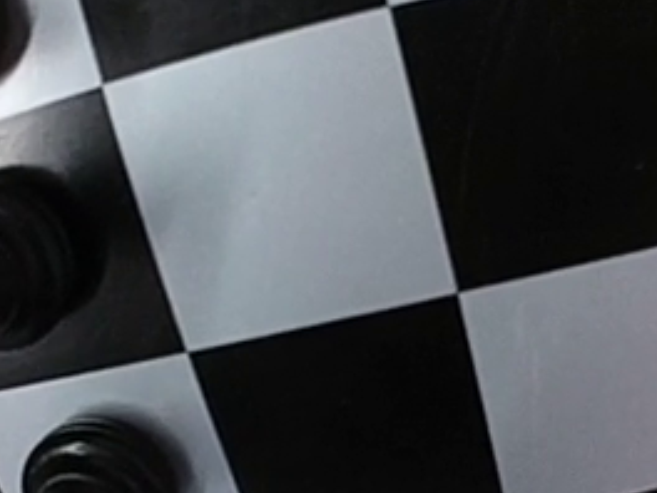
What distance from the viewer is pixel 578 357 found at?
93 millimetres

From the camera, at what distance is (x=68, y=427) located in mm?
98

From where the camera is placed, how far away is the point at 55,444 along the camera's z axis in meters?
0.096

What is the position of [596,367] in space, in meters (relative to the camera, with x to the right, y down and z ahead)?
(0.030, 0.014, 0.093)

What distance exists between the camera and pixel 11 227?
87 millimetres

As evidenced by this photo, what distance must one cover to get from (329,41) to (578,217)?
0.106ft

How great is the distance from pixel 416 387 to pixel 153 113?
42 mm

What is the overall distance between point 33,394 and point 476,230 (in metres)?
0.057

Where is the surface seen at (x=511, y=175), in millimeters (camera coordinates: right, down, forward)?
(19, -7, 87)

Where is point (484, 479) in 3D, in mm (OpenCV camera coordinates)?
(18, 28, 98)

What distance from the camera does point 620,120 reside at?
0.085 meters

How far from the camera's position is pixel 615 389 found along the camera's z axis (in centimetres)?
9.4

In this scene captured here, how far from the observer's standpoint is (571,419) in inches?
3.74

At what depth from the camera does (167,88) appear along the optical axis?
0.088m

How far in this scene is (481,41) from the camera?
8.4 centimetres

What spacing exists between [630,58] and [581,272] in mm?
24
